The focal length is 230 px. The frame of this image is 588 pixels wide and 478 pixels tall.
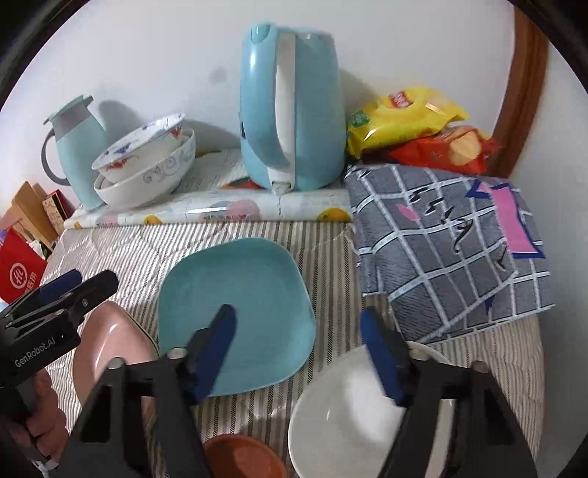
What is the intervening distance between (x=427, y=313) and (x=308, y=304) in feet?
0.309

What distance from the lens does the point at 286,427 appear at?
14.8 cm

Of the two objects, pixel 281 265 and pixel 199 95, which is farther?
pixel 199 95

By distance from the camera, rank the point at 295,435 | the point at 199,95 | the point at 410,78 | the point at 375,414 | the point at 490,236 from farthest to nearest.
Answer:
the point at 199,95, the point at 410,78, the point at 490,236, the point at 375,414, the point at 295,435

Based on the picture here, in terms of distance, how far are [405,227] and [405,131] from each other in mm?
157

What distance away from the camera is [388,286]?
171mm

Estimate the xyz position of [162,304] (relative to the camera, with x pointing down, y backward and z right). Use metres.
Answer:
(0.052, -0.187, -0.132)

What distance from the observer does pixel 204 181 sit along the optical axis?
334mm

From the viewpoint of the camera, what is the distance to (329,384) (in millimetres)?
126

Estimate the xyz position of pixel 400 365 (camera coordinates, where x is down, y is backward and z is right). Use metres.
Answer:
(0.042, -0.070, 0.038)

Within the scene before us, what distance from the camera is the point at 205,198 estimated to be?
27.0cm

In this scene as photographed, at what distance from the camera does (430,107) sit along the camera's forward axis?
0.713 feet

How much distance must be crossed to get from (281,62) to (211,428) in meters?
0.343

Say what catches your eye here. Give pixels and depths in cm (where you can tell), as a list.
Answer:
- grey checked cloth [448,243]: 19.1 cm
- white bowl [349,416]: 13.6 cm
- small brown dish [243,458]
- blue kettle [290,110]: 20.0 cm
- teal square plate [262,306]: 20.8 cm

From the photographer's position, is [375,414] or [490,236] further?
[490,236]

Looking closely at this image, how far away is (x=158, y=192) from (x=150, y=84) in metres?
0.237

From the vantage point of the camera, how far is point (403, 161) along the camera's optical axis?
27.2cm

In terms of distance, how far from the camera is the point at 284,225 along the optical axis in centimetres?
26.8
